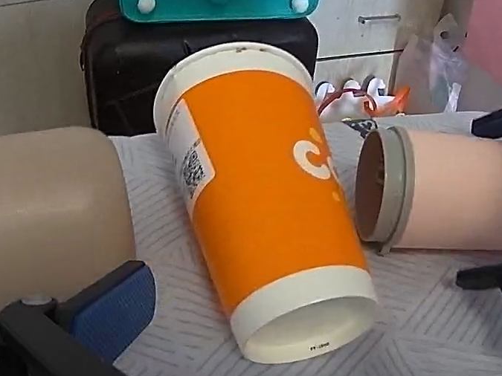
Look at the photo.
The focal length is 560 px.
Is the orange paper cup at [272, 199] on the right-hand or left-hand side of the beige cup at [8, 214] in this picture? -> right
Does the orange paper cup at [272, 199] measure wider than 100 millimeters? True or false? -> false
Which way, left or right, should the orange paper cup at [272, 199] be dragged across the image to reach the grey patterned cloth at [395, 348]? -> right
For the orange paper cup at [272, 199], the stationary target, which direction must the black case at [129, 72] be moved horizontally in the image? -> right
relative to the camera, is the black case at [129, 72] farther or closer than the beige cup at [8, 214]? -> farther
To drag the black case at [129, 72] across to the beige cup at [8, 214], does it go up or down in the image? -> down
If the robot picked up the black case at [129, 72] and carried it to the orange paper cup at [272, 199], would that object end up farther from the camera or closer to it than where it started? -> closer
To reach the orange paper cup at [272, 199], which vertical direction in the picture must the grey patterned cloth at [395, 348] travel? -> up
